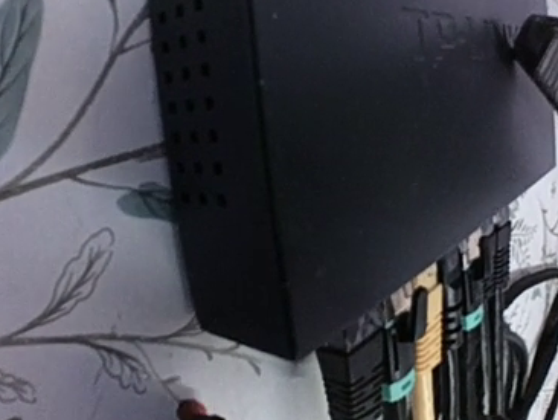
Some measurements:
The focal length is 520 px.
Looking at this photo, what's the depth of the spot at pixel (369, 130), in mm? about 88 millimetres
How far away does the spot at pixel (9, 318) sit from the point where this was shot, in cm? about 7.1 centimetres
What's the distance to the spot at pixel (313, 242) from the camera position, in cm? about 7.9 centimetres
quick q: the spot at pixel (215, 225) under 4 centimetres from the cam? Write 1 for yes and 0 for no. 0
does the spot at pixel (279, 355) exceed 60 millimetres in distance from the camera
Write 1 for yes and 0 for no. 1
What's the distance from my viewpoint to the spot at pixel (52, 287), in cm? about 7.6 centimetres
